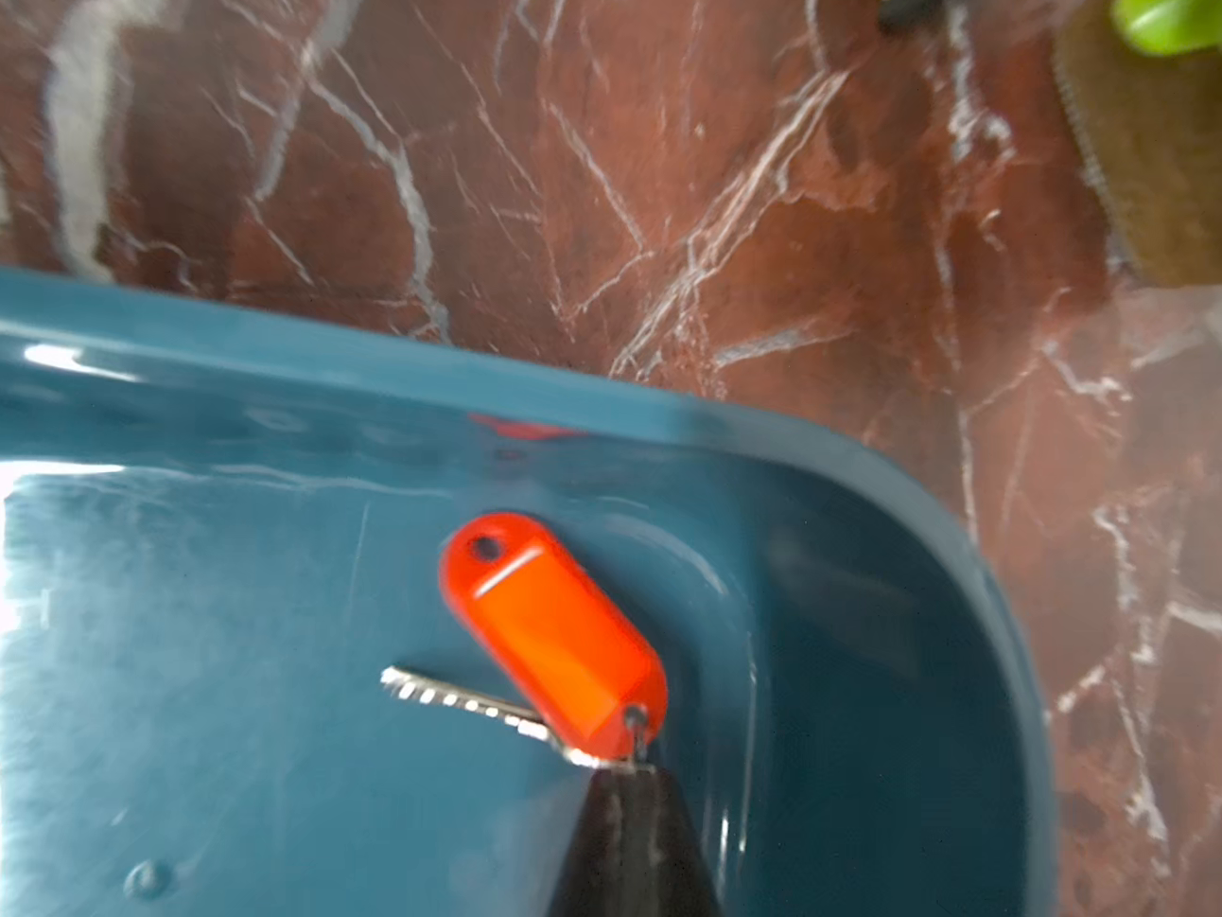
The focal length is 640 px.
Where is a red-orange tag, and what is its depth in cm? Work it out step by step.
Pixel: (551, 630)
Edge pixels: (465, 526), (646, 743)
Span in pixels = √((646 - 465)² + (743 - 526)²) = 283 px
True span ≈ 5.0 cm
Distance = focal length · true span / span in pixels = 640 · 5.0 / 283 = 11.3 cm
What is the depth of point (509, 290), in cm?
13.2
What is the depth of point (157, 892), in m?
0.11
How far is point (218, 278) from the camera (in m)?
0.12
